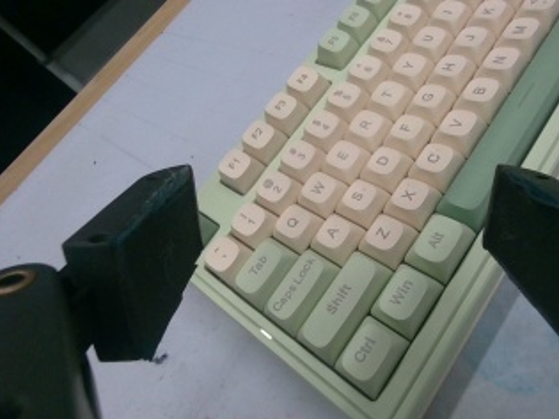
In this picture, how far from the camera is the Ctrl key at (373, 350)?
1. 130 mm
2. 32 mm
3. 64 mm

1

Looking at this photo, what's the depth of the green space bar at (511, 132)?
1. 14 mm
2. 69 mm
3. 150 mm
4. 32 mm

3

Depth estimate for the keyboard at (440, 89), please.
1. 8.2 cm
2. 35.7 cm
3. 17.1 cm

3

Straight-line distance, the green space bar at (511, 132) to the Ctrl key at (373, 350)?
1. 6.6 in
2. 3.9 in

2

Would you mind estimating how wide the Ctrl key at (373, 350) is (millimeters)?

17 mm

